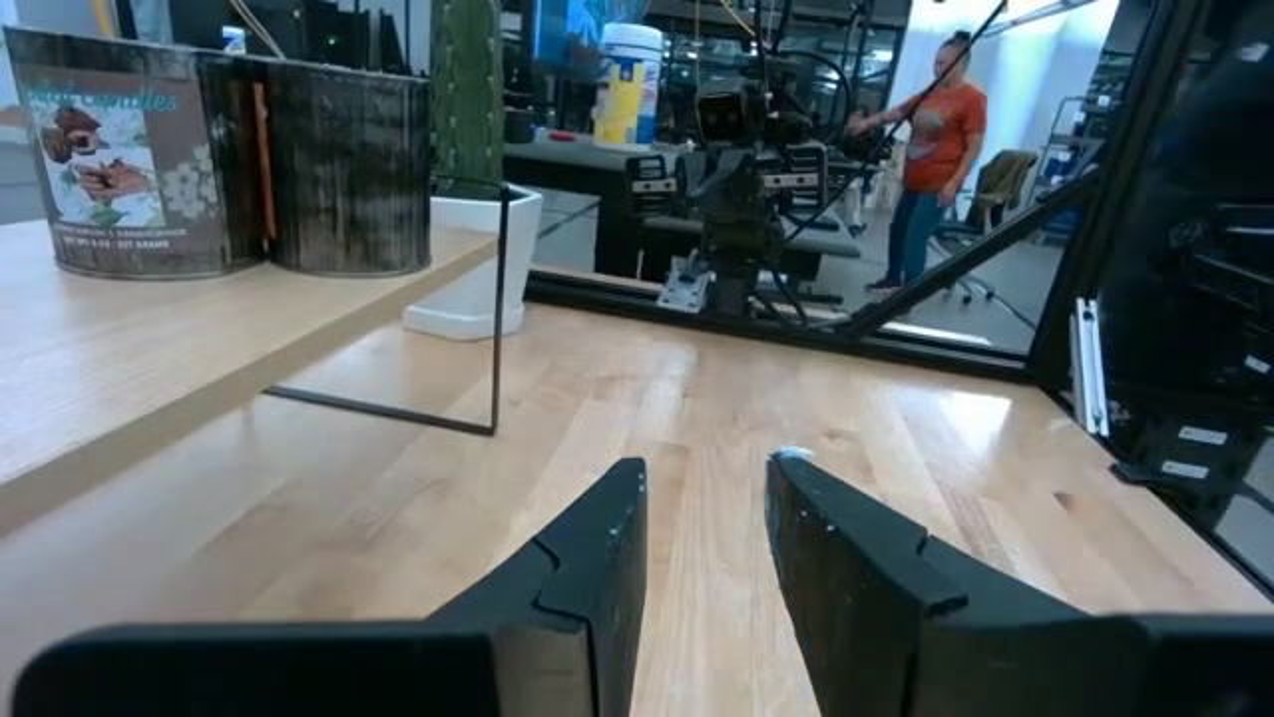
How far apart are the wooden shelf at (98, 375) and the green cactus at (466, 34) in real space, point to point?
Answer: 482 mm.
